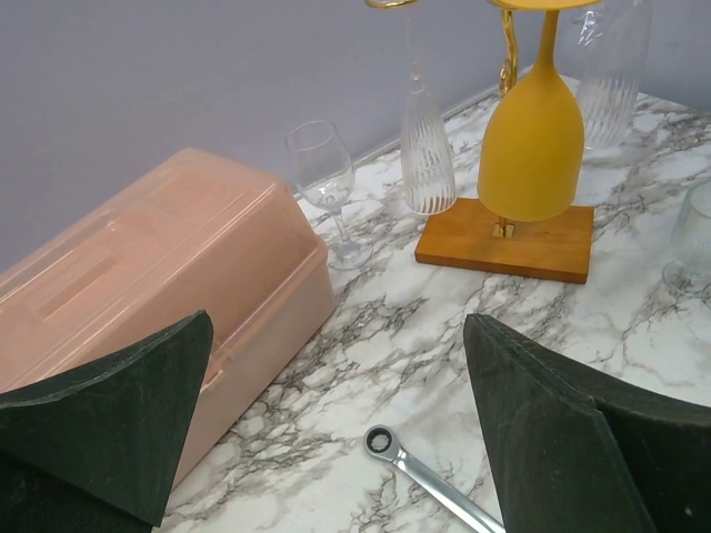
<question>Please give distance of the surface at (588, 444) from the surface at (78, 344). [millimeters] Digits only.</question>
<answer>374</answer>
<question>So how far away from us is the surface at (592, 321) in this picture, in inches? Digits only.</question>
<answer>18.9</answer>
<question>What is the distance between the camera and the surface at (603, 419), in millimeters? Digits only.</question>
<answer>67</answer>
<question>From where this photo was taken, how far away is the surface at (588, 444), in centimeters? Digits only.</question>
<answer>7.1</answer>
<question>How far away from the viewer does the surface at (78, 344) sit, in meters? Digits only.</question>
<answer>0.340</answer>
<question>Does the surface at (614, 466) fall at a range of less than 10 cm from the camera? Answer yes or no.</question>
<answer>Yes.</answer>
